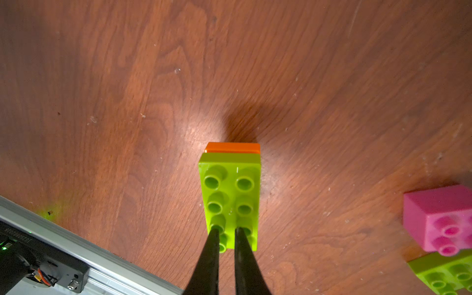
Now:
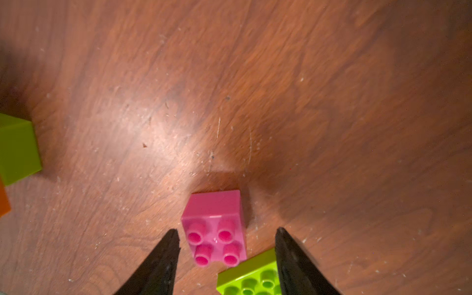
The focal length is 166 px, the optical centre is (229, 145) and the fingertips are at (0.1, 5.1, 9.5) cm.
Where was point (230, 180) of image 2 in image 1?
[453, 176]
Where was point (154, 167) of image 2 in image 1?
[372, 174]
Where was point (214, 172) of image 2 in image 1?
[437, 172]
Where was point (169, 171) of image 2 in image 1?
[387, 176]
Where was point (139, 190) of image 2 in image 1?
[347, 195]
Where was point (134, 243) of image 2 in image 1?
[325, 240]
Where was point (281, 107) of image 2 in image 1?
out of view
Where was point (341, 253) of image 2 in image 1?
out of view
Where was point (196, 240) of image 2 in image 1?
[452, 233]
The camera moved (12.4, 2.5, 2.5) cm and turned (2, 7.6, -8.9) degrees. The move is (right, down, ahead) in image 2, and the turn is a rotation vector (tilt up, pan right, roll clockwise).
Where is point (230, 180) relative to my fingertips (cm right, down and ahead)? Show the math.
Match in image 1: (453, 176)
Lens distortion: small
Without the rotation = (453, 176) rotated by (-2, -7.6, 8.9) degrees = (395, 205)
Parallax in x = 395 − 230 = 165 px
Pixels from centre = 395 − 229 = 166 px
Depth = (focal length × move right − pixels from centre × move ahead) / parallax = (166 × 12.4 − 166 × 2.5) / 165 = (2058.4 − 415) / 165 = 1643.4 / 165 = 10.0 cm
Right of the camera = (x − centre x) × depth / focal length = (230 − 229) × 10.0 / 166 = 0.1 cm
Down from the camera = (y − centre y) × depth / focal length = (180 − 145) × 10.0 / 166 = 2.1 cm
From the fingertips = (right, down, depth) − fingertips = (0.1, 2.1, 10.0) − (0.1, 5.1, 9.5) = (0.0, -3.0, 0.5) cm
If I closed now, would that point be between the fingertips? no
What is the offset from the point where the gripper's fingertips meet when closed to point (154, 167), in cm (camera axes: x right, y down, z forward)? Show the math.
Match in image 1: (372, 174)
Lens distortion: small
Without the rotation = (372, 174) rotated by (-2, -7.6, 8.9) degrees = (333, 195)
Parallax in x = 333 − 154 = 179 px
Pixels from centre = 333 − 229 = 104 px
Depth = (focal length × move right − pixels from centre × move ahead) / parallax = (166 × 12.4 − 104 × 2.5) / 179 = (2058.4 − 260) / 179 = 1798.4 / 179 = 10.0 cm
Right of the camera = (x − centre x) × depth / focal length = (154 − 229) × 10.0 / 166 = -4.5 cm
Down from the camera = (y − centre y) × depth / focal length = (167 − 145) × 10.0 / 166 = 1.3 cm
From the fingertips = (right, down, depth) − fingertips = (-4.5, 1.3, 10.0) − (0.1, 5.1, 9.5) = (-4.6, -3.8, 0.5) cm
If I closed now, would that point be between the fingertips? no
